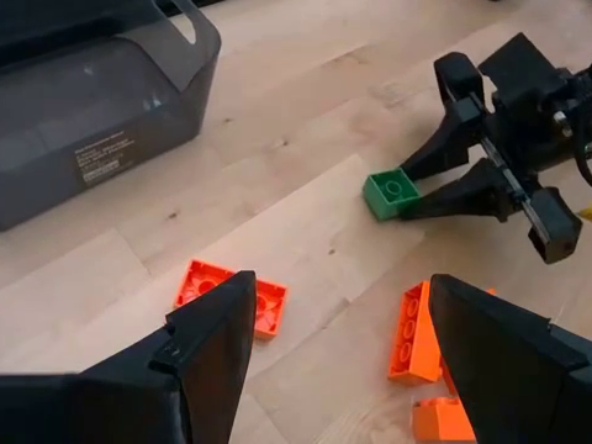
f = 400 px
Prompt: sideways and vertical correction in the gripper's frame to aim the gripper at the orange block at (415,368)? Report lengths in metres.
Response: 0.059 metres right and 0.114 metres down

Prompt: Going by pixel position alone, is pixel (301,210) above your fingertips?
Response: yes

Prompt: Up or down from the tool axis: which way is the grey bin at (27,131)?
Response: up

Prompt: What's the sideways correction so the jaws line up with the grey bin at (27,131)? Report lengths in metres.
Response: 0.213 metres left

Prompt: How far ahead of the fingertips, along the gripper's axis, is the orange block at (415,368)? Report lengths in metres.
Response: 0.108 metres

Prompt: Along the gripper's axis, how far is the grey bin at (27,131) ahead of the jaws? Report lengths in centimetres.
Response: 19.7 centimetres

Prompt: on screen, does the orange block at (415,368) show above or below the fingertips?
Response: below

